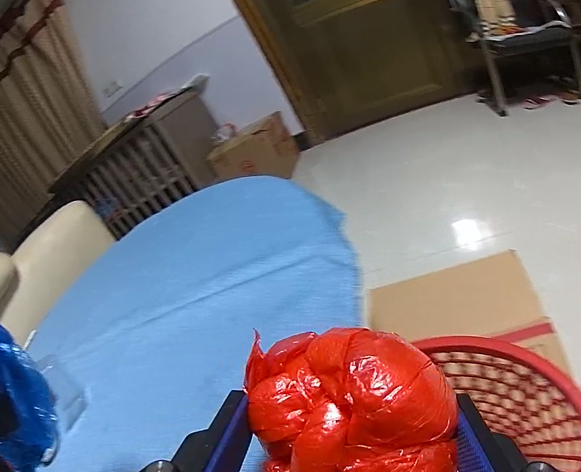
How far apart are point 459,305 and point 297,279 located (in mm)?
237

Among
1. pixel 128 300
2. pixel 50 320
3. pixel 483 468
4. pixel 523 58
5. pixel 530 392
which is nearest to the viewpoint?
pixel 483 468

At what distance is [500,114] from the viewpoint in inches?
72.66

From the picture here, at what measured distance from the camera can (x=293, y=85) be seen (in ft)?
8.323

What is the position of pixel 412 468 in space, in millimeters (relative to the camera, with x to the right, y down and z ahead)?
(31, 61, 80)

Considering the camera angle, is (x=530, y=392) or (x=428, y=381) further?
(x=530, y=392)

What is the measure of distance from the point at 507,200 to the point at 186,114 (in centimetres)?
204.3

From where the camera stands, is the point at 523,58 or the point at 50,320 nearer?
the point at 50,320

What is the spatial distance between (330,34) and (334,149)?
0.849m

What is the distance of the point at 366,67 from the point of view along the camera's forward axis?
2413 mm

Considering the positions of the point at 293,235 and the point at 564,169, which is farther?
the point at 564,169

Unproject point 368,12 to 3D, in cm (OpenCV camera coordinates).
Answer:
(46.3, -155.7, 217.9)

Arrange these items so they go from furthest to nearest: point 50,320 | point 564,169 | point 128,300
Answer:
1. point 564,169
2. point 50,320
3. point 128,300

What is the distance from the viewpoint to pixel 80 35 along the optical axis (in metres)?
2.435

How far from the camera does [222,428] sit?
0.087 metres

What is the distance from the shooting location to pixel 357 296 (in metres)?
0.327

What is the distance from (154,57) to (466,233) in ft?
8.360

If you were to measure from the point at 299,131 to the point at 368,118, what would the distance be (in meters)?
0.521

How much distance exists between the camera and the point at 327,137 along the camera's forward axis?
2761 mm

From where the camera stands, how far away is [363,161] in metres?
2.153

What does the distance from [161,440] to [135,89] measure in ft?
9.863

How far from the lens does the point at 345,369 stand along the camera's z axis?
0.094 meters

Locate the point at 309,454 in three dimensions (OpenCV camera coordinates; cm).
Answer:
(0.4, 5.8, 8.7)
